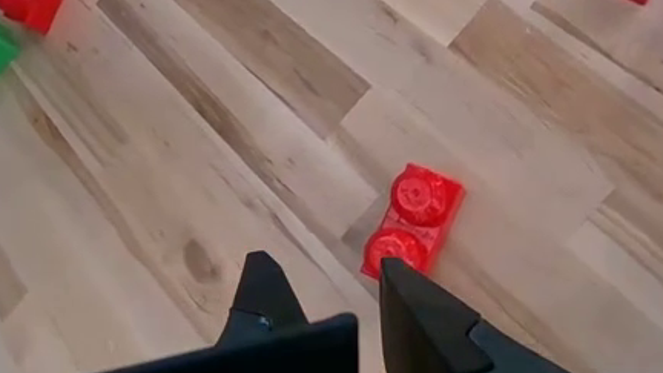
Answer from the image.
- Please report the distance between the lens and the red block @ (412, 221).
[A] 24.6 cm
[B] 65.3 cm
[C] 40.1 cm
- A
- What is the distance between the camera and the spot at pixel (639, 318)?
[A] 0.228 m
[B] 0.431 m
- A
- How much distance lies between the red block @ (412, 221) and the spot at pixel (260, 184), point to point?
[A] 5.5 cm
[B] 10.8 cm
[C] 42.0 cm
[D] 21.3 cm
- B
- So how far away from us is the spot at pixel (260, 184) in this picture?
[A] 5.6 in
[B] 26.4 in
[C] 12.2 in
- C
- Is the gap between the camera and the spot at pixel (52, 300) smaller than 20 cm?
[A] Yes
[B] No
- B
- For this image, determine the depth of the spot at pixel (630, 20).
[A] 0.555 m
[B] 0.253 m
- B
